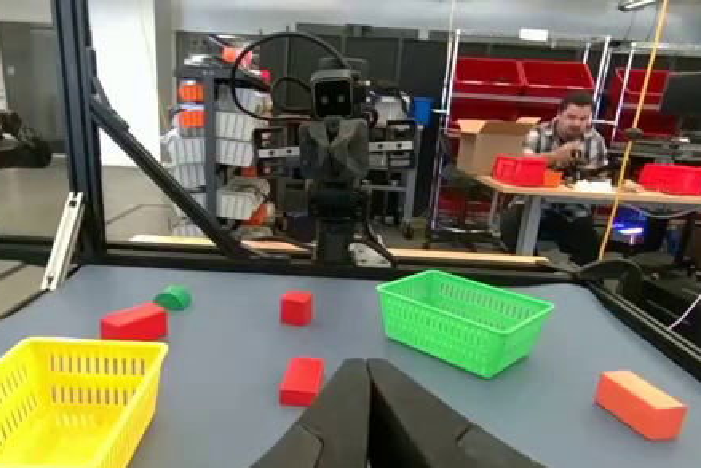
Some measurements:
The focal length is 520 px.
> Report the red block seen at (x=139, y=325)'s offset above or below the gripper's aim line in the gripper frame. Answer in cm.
15.4 cm down
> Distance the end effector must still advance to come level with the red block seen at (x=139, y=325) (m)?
0.362 m
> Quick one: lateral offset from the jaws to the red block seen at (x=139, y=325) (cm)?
18.3 cm left
